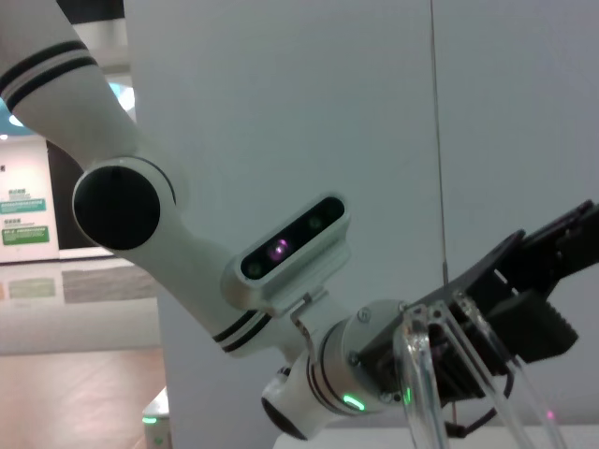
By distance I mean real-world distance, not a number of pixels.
What's the spatial distance between the spot at (177,49) and the spot at (48,430)?

2.701 metres

What's the spatial distance between the spot at (102,312) and the spot at (14,298)?

0.889 metres

What's the spatial distance between the spot at (175,123) and the spot at (21,97)?

0.384 metres

Which sits in front relative to the camera, the spot at (473,222) or the spot at (14,298)?

The spot at (473,222)

What's the camera's distance to the spot at (177,49)?

0.732 metres

From where this photo was taken, how far away is the spot at (48,430)?

2.851 metres

